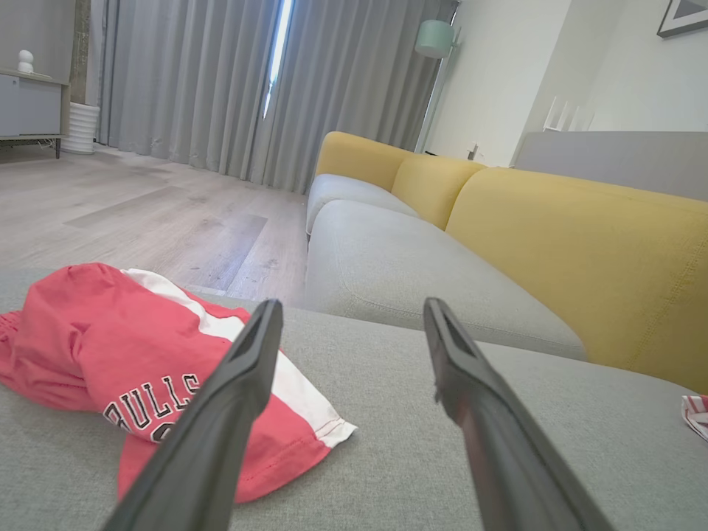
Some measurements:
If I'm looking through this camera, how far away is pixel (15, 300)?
It's roughly 0.32 m from the lens.

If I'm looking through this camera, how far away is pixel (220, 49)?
It's roughly 3.20 m from the lens.

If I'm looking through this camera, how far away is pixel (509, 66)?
It's roughly 2.12 m from the lens.

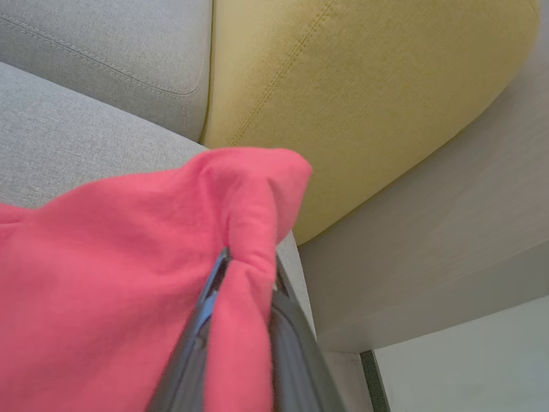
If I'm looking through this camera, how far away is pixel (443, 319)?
It's roughly 0.58 m from the lens.

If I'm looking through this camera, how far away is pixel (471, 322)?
It's roughly 0.61 m from the lens.

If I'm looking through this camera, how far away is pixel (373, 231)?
It's roughly 0.54 m from the lens.

